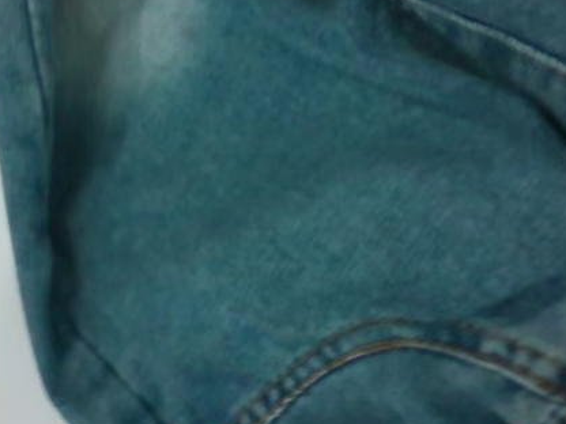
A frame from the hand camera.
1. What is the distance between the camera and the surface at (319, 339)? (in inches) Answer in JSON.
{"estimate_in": 10.4}
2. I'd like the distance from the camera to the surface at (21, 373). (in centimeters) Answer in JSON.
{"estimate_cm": 30.8}
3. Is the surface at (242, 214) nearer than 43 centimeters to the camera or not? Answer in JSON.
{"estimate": true}
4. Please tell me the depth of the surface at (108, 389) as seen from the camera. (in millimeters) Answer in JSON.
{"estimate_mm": 291}
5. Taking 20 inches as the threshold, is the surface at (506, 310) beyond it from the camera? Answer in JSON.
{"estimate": false}
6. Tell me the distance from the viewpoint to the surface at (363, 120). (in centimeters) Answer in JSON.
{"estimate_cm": 28.3}
